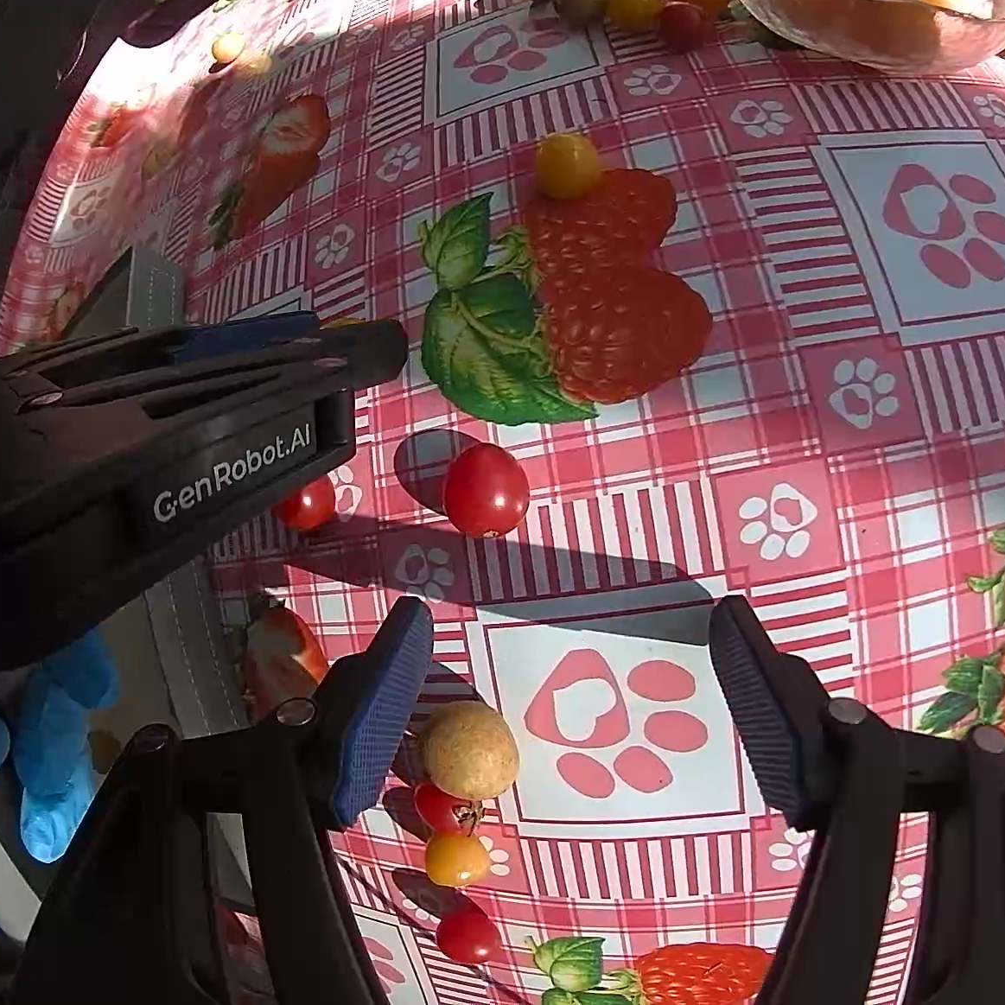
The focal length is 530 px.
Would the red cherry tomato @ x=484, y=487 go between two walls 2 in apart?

yes

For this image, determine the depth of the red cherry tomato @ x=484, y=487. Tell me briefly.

That's 5.1 in.

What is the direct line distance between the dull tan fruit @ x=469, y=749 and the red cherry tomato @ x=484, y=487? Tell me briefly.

2.6 in

